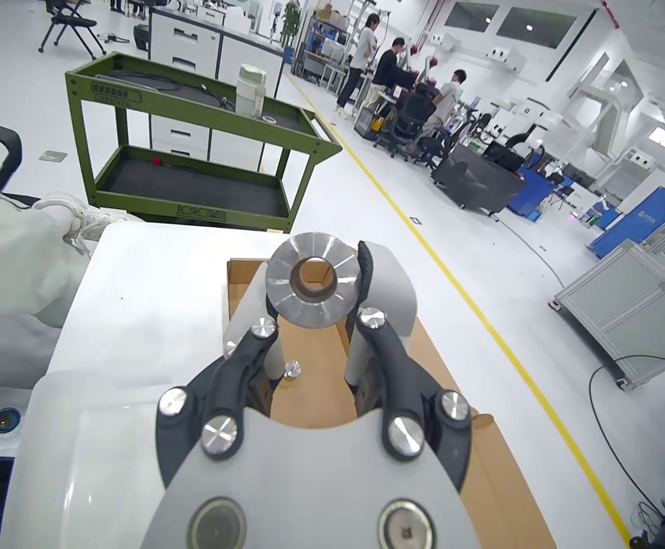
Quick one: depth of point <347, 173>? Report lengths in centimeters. Approx. 271.4 centimeters
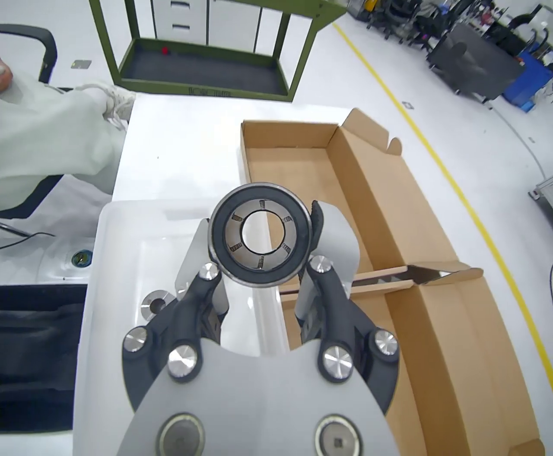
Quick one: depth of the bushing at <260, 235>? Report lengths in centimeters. Approx. 27.9 centimeters
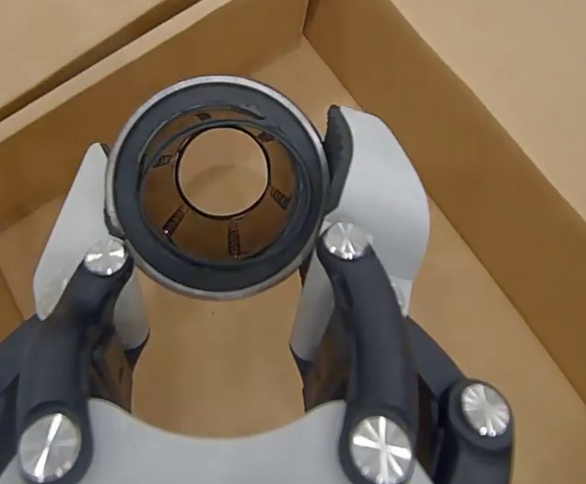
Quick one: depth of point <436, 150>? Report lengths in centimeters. Approx. 20.9 centimeters
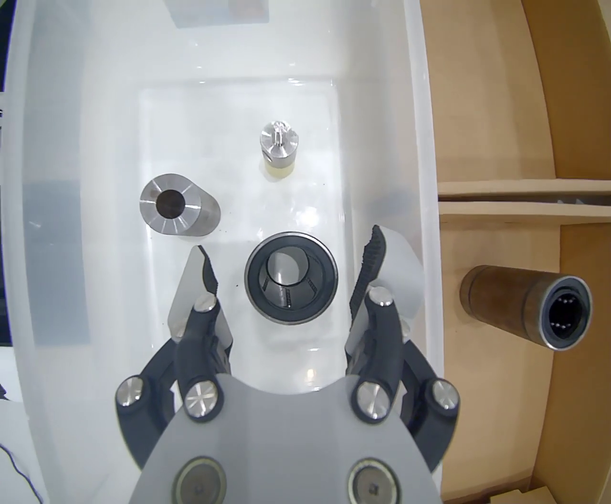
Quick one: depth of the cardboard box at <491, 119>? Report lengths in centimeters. Approx. 20.6 centimeters
